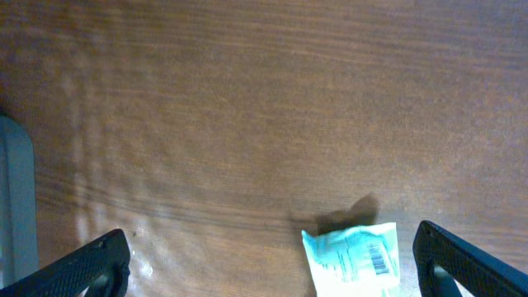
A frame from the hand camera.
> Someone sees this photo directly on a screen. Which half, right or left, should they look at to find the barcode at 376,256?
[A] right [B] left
A
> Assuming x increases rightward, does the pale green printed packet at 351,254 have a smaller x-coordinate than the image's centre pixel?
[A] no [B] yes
A
